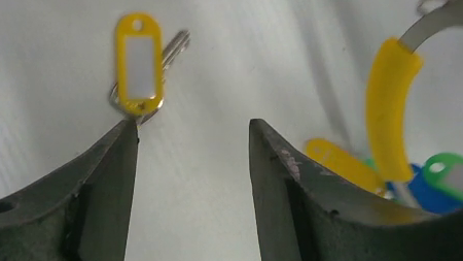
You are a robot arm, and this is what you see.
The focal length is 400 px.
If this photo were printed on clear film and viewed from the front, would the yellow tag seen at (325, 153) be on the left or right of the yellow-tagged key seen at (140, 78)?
right
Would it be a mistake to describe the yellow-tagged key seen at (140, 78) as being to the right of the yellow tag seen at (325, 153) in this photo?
yes
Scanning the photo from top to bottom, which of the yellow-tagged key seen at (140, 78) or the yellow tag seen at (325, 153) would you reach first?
the yellow-tagged key
